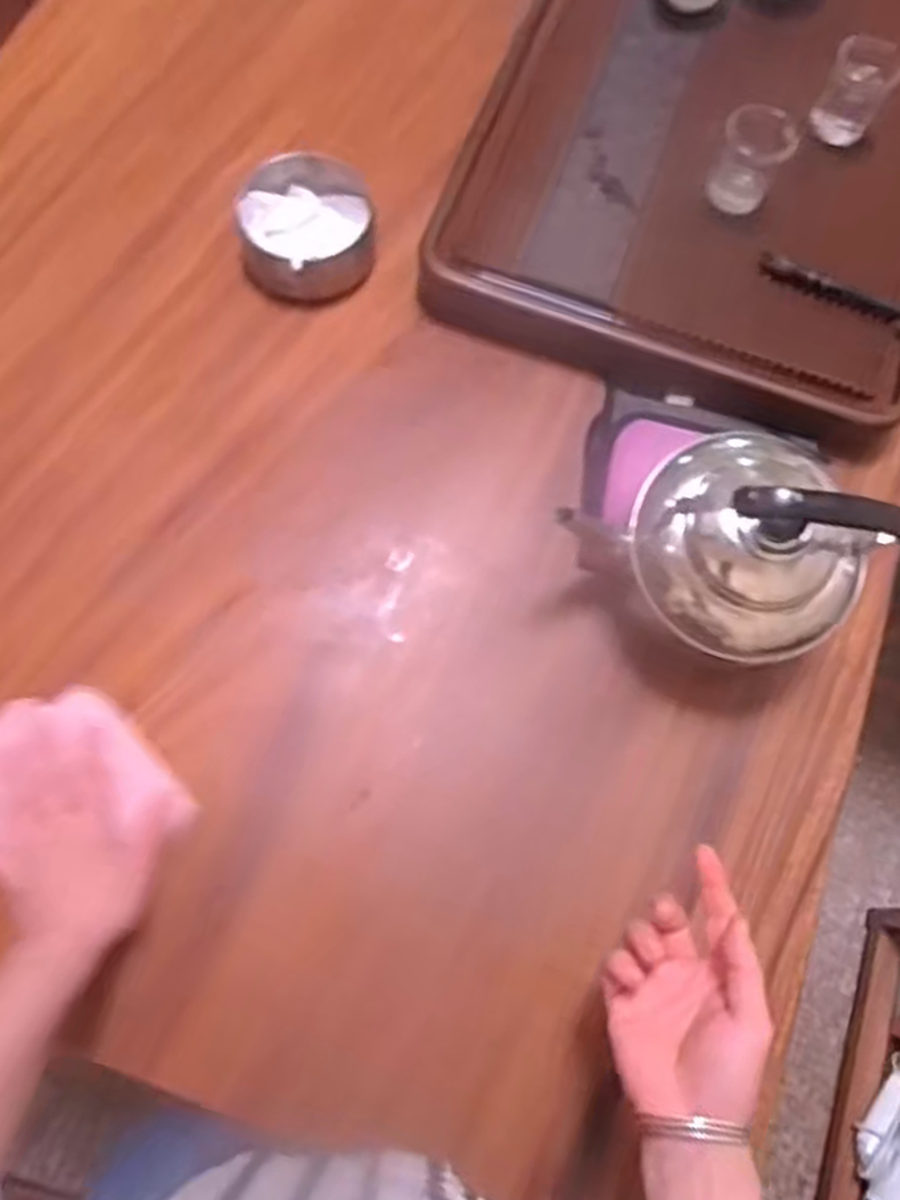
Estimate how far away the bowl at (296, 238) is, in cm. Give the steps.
Edge pixels: (307, 152), (307, 305)
Actual span ≈ 13.2 cm
Span in the image = 305 - 152 = 153 px
Focal length ≈ 910 px
Distance from the camera = focal length · actual span / span in the image = 910 · 13.2 / 153 = 78.5 cm
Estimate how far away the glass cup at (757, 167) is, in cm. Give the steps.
Edge pixels: (771, 105), (734, 217)
Actual span ≈ 9.7 cm
Span in the image = √((771 - 734)² + (217 - 105)²) = 118 px
Distance from the camera = focal length · actual span / span in the image = 910 · 9.7 / 118 = 74.8 cm
